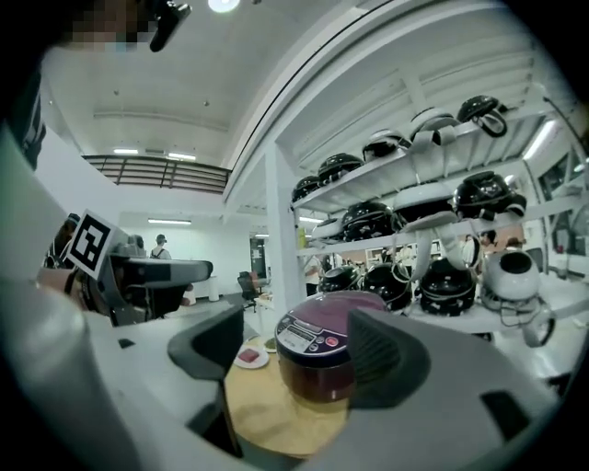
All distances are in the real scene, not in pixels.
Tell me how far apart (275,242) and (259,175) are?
1.26 metres

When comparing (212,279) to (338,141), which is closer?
(338,141)

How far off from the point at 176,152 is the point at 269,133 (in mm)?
5731

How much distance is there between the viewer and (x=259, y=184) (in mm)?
2212

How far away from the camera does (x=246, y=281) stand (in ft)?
12.41

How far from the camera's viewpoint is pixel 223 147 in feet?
15.35

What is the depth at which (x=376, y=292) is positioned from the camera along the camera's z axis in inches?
28.07

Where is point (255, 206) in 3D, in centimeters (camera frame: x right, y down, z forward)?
(-108.2, -83.0, 365.8)

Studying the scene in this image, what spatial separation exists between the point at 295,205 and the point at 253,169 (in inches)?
42.83

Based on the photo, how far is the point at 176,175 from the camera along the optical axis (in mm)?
2651

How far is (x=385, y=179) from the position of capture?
838 millimetres

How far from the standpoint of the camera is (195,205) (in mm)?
2926

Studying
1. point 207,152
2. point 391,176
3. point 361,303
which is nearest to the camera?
point 361,303

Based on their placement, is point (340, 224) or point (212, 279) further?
point (212, 279)

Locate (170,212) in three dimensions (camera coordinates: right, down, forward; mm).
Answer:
(-3233, -649, 2875)

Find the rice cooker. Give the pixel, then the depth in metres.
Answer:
[322, 354], 0.204 metres

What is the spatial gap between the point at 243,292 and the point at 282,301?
120.22 inches

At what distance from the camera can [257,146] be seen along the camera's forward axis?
1.69m
